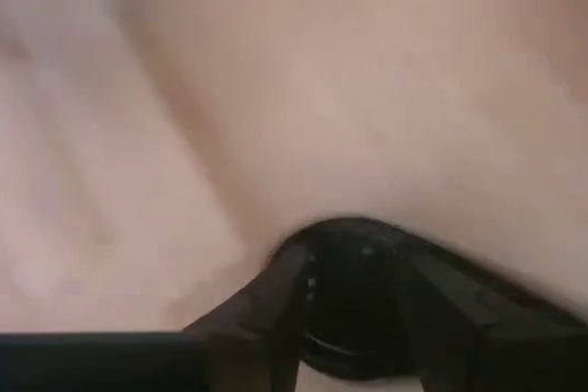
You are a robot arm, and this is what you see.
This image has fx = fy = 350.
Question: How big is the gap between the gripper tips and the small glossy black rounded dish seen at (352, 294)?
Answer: 1.2 centimeters

